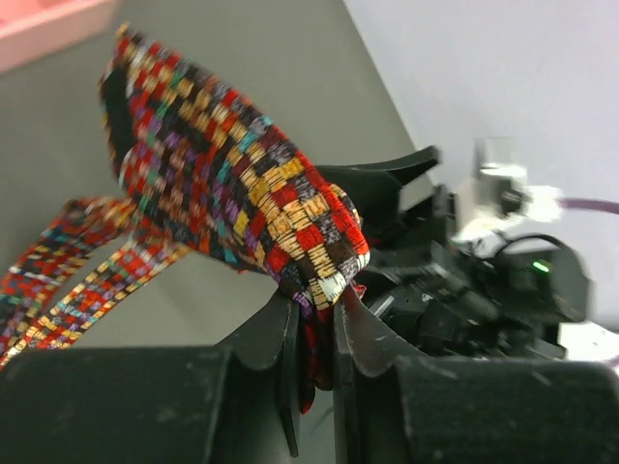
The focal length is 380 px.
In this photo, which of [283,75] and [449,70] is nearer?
[283,75]

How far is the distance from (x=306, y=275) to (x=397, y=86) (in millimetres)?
691

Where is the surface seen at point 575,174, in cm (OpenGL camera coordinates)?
(41.5, 9.2, -59.3)

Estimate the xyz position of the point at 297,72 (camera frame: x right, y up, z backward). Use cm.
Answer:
(-2.5, 23.3, -54.8)

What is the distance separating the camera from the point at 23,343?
290 mm

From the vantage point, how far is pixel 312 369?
11.4 cm

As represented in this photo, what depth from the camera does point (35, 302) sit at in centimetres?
32.0

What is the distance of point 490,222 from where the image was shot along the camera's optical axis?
0.278 metres

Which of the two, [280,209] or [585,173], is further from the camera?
[585,173]

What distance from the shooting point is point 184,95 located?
0.502ft

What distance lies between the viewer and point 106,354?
3.4 cm

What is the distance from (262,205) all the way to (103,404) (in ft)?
0.314

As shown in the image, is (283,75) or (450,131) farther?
(450,131)

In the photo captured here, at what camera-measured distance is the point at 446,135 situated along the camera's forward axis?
0.709m

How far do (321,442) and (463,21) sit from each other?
25.90 inches

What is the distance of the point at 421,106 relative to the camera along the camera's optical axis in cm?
71.1

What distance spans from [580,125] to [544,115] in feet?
0.170
